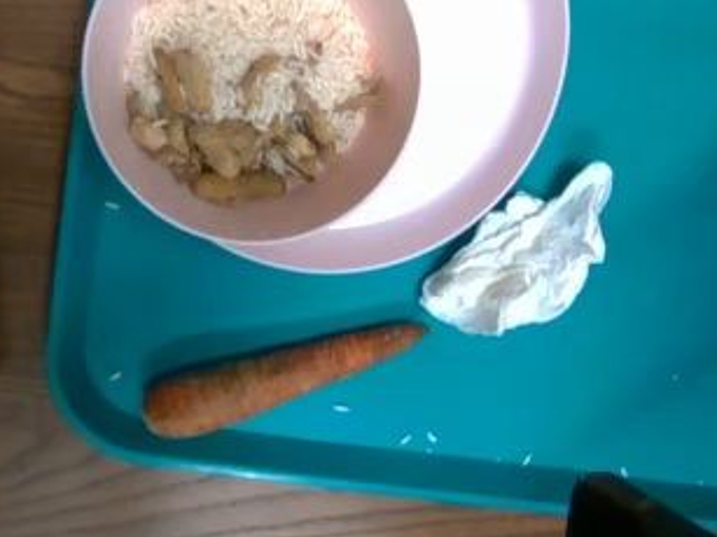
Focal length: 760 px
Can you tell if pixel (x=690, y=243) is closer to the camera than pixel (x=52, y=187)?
no

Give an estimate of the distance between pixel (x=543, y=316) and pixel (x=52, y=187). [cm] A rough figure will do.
21 cm

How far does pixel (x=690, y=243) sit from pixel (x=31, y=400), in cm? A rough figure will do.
31 cm

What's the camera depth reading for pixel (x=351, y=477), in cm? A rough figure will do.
35 cm

